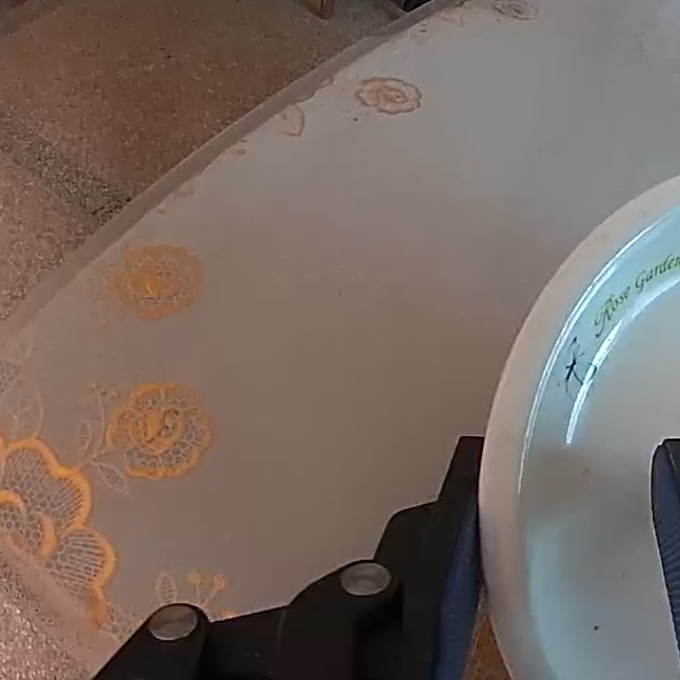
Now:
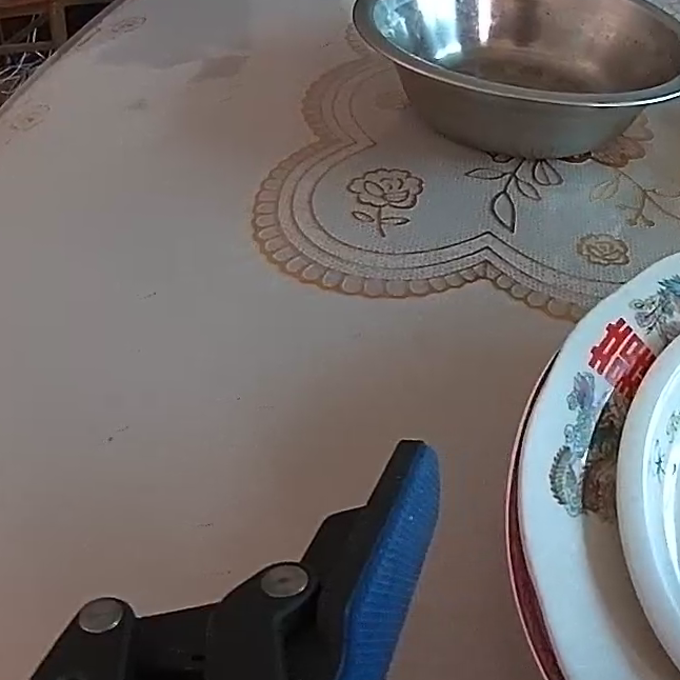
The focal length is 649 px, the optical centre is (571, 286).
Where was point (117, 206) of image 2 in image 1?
[666, 151]
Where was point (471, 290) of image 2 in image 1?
out of view
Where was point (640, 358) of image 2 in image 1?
out of view
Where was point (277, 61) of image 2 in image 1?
out of view
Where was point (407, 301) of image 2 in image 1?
out of view
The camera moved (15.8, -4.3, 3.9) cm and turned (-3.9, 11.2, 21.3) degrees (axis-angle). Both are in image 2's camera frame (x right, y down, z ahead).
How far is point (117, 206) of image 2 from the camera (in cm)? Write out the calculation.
Match in image 1: (666, 151)
Lens distortion: too large to triangulate
Estimated depth ≈ 22.9 cm
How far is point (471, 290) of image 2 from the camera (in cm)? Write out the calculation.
Match in image 1: out of view, so can't triangulate
Estimated depth ≈ 23.8 cm
